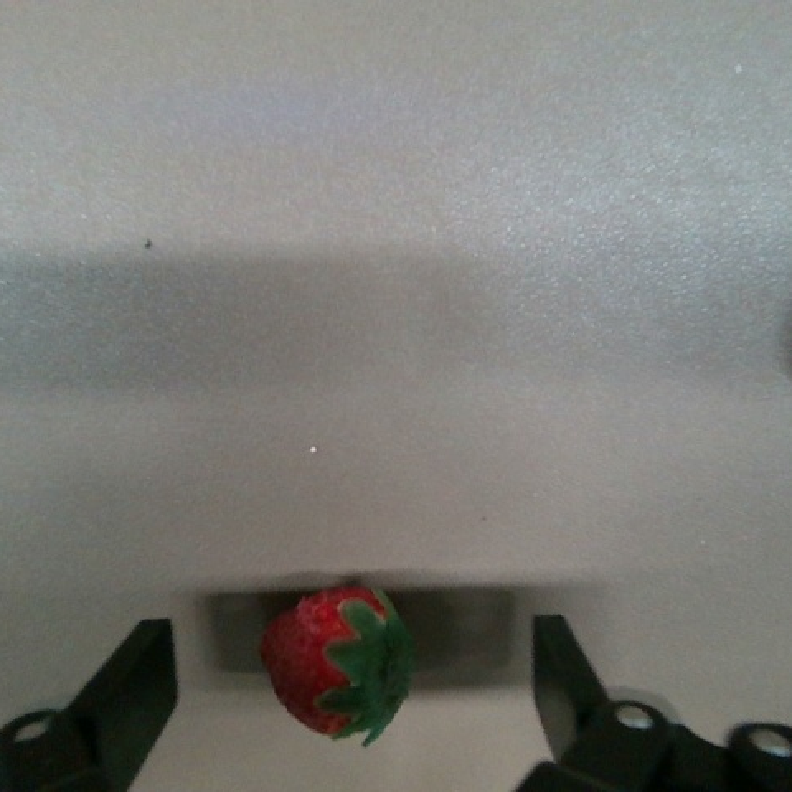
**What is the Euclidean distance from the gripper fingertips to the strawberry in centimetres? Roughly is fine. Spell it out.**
three centimetres

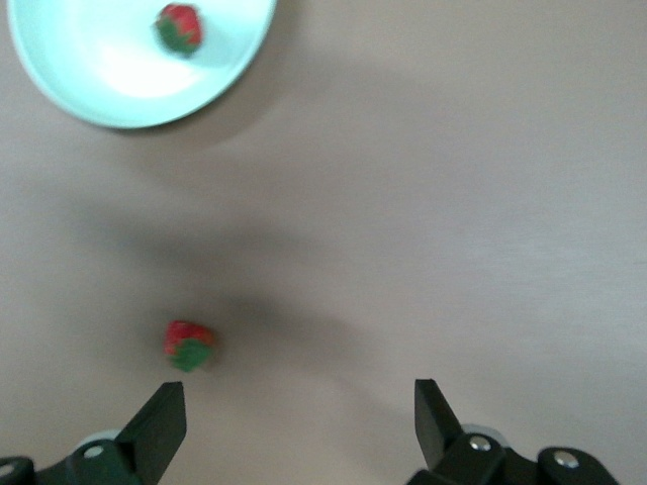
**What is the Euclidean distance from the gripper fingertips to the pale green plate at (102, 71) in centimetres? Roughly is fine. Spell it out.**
twenty-eight centimetres

